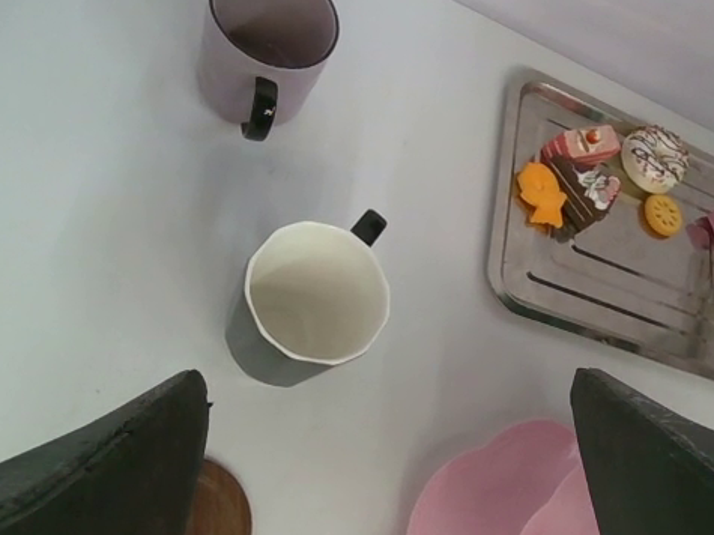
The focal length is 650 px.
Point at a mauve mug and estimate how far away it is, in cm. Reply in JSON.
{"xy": [272, 24], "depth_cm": 48.6}
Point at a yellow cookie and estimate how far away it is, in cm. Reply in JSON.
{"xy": [662, 214], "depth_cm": 64.5}
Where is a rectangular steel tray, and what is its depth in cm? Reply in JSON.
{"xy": [617, 284], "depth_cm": 60.6}
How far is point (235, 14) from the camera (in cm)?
46.7
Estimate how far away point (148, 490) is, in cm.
11.2
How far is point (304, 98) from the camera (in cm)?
48.1
